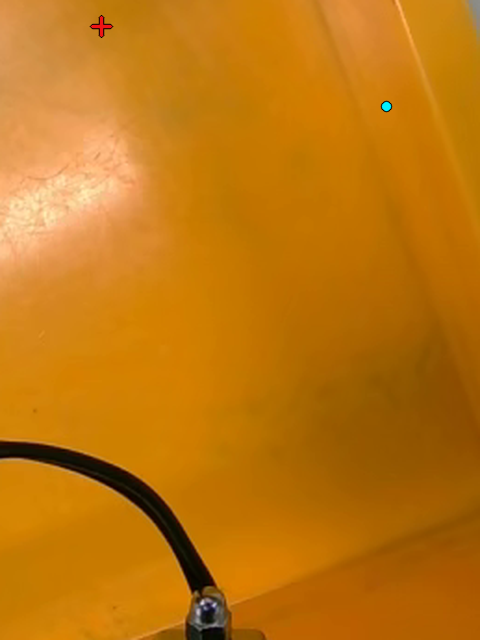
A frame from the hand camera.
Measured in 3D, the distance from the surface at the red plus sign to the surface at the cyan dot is 9 centimeters.
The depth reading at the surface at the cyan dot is 23 centimeters.
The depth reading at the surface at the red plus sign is 22 centimeters.
